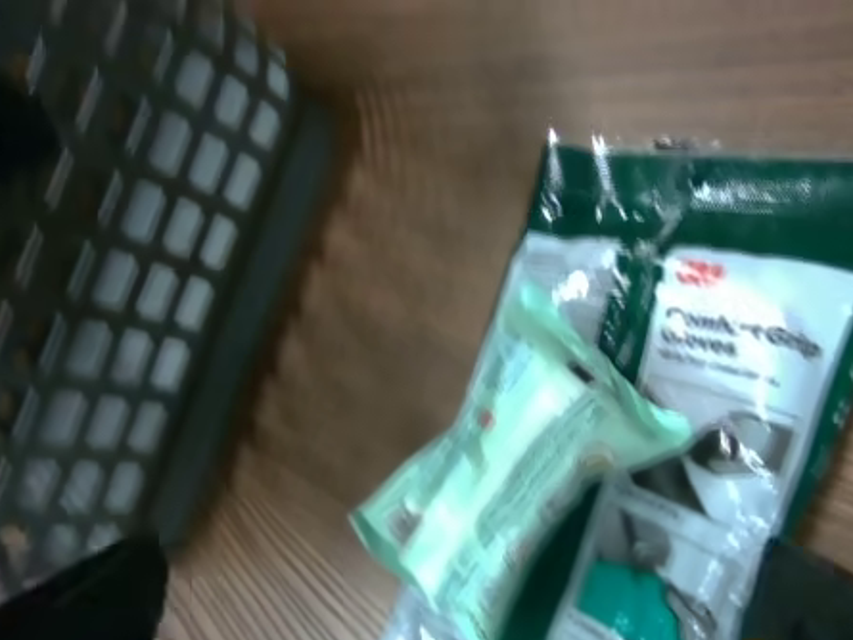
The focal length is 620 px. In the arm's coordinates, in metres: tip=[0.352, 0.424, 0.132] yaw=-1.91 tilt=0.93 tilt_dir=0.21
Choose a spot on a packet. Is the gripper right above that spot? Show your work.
Packet: at (556, 424)
Where the gripper would land: (692, 557)
Offset right in the image ≈ -0.028 m
Offset up in the image ≈ 0.039 m
Image right, in the arm's axes = (cos(yaw), sin(yaw)) = (cos(-1.91), sin(-1.91)) = (-0.333, -0.943)
Image up, in the arm's axes = (-sin(yaw), cos(yaw)) = (0.943, -0.333)
Move = offset right · image right + offset up · image up = -0.028 · (-0.333, -0.943) + 0.039 · (0.943, -0.333) = (0.046, 0.013) m
Goal = tip + move = (0.352, 0.424) + (0.046, 0.013) = (0.398, 0.437) m
Length of the move = √(0.046² + 0.013²) = 0.048 m
Lined up (within 0.02 m)? 0.048 ≥ 0.02, so no
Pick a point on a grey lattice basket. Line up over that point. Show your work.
Grey lattice basket: at (46, 386)
Where the gripper would land: (692, 557)
Offset right in the image ≈ -0.262 m
Offset up in the image ≈ 0.072 m
Image right, in the arm's axes = (cos(yaw), sin(yaw)) = (cos(-1.91), sin(-1.91)) = (-0.333, -0.943)
Image up, in the arm's axes = (-sin(yaw), cos(yaw)) = (0.943, -0.333)
Move = offset right · image right + offset up · image up = -0.262 · (-0.333, -0.943) + 0.072 · (0.943, -0.333) = (0.155, 0.223) m
Goal = tip + move = (0.352, 0.424) + (0.155, 0.223) = (0.507, 0.647) m
Length of the move = √(0.155² + 0.223²) = 0.272 m
Lined up already (within 0.02 m)? 0.272 ≥ 0.02, so no
